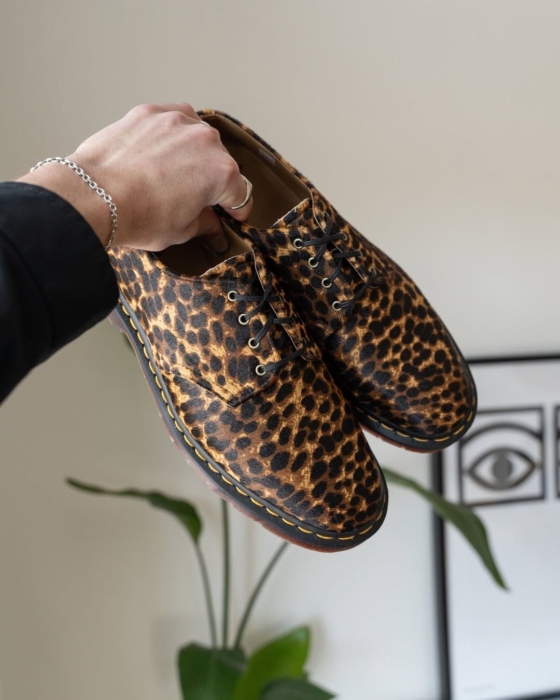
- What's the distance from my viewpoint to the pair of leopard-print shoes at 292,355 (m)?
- 0.614 m.
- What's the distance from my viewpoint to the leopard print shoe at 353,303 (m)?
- 0.650 m.
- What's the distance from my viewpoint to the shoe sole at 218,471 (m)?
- 0.623 m.
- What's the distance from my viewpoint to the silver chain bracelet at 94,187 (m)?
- 0.543 m.
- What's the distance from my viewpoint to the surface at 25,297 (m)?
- 0.490 m.
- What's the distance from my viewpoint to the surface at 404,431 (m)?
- 0.683 m.
